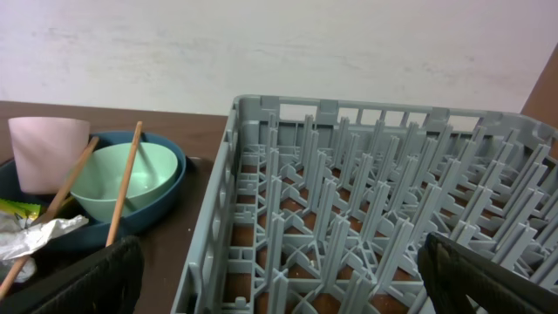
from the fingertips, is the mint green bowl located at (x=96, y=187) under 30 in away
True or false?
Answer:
True
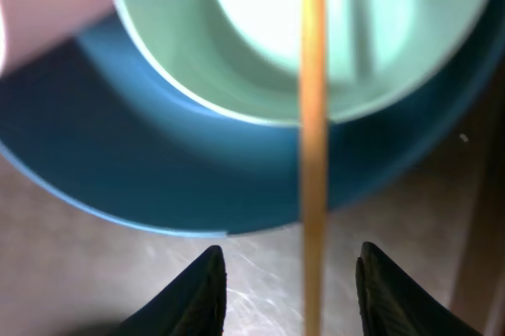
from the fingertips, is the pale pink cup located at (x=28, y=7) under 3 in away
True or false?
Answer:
False
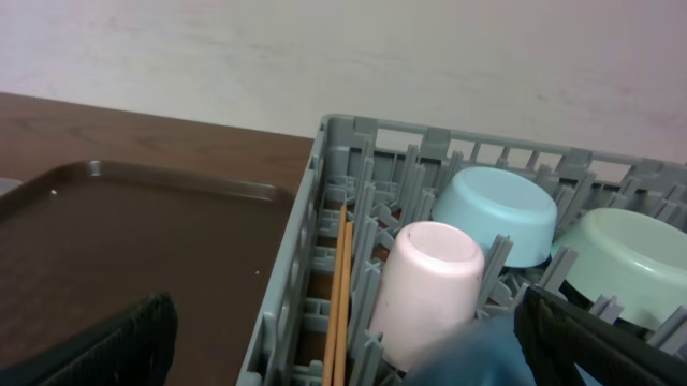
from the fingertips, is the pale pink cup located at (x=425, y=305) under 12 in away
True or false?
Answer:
True
